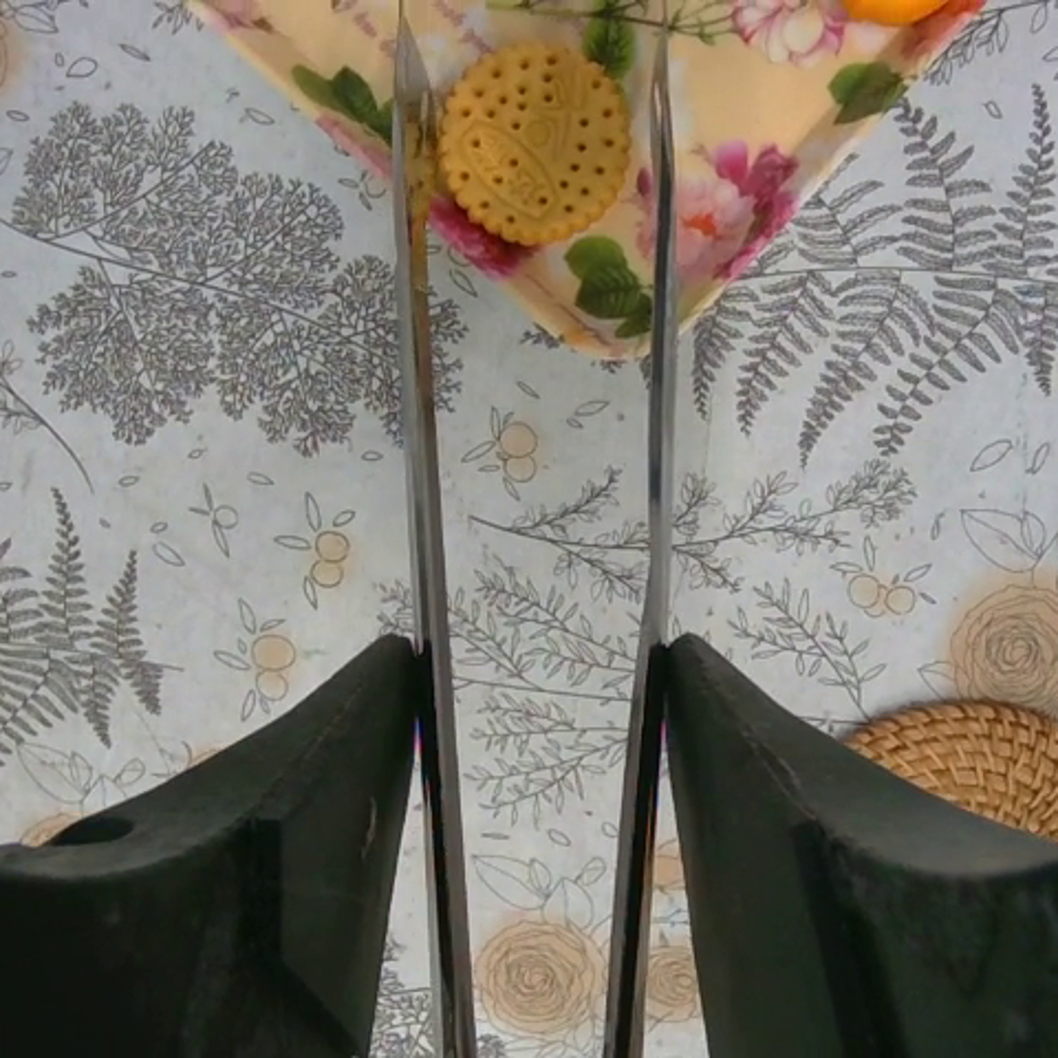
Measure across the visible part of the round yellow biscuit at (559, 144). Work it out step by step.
True size ~ 4.7 cm
Endpoints: (439, 144), (629, 144)
Apparent size = 629 - 439 = 190 px
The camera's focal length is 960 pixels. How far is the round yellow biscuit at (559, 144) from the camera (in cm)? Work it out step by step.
Depth = focal length * true size / apparent size = 960 * 4.7 / 190 = 23.7 cm
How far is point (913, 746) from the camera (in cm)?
26.9
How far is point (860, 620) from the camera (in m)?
0.268
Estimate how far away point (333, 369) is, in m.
0.262
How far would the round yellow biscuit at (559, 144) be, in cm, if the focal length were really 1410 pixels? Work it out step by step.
Depth = focal length * true size / apparent size = 1410 * 4.7 / 190 = 34.9 cm
